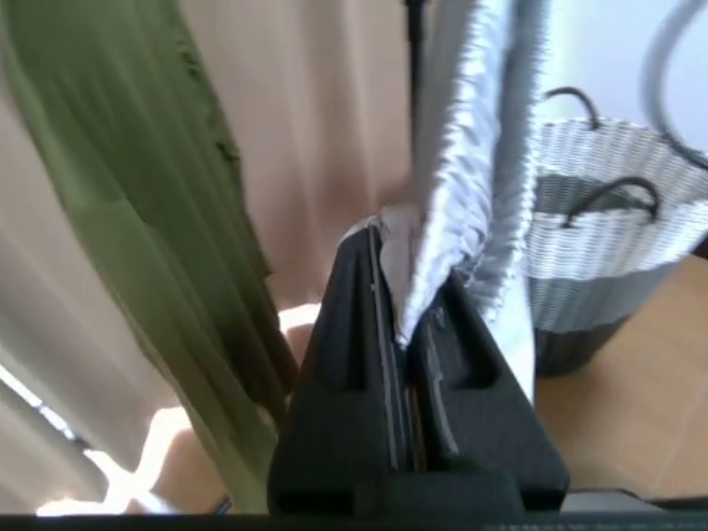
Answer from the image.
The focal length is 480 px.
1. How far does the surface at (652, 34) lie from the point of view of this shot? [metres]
Looks like 1.045 metres.
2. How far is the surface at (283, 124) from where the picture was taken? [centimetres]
Roughly 77.0 centimetres from the viewpoint.
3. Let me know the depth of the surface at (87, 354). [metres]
Looks like 0.682 metres.
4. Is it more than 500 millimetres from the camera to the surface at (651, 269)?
yes
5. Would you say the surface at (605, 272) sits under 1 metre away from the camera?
yes
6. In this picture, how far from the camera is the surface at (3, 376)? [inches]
Roughly 23.9 inches.
